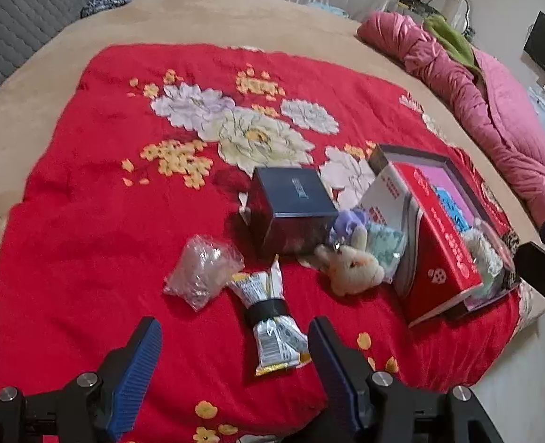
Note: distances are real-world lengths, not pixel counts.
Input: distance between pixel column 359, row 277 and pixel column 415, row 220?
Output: 9.3 cm
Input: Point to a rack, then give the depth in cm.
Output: I don't see the rack anywhere in the frame.
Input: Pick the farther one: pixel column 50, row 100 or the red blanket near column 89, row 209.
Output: Pixel column 50, row 100
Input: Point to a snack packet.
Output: column 273, row 321
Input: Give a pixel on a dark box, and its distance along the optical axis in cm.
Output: column 294, row 211, 27.6 cm
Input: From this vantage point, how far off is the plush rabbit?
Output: 28.3 cm
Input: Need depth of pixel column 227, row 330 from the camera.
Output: 24.8 cm
